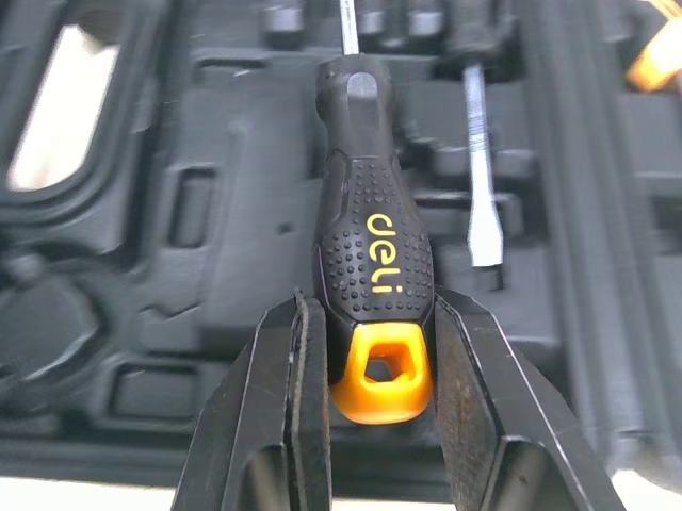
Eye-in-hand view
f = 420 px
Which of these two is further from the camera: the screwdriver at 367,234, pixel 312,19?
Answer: pixel 312,19
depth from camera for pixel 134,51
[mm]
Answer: 144 mm
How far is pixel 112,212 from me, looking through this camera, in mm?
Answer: 129 mm
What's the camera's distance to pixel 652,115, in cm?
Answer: 13.3 cm
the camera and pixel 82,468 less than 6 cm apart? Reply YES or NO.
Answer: NO
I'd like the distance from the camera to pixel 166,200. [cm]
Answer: 13.6 cm
